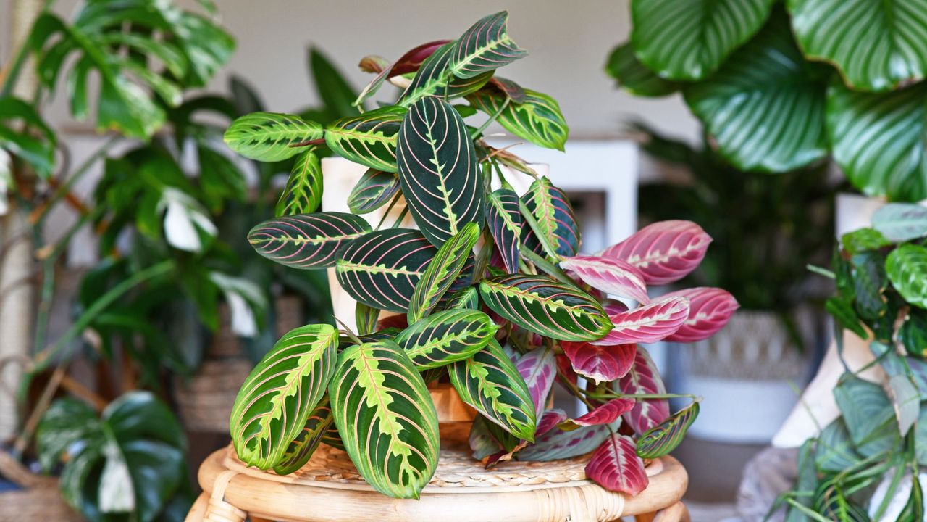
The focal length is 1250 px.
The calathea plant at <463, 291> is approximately seventeen inches in width.
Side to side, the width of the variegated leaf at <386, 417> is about three inches.
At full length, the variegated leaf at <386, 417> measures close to four inches.
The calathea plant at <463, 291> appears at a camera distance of thirty-nine inches.
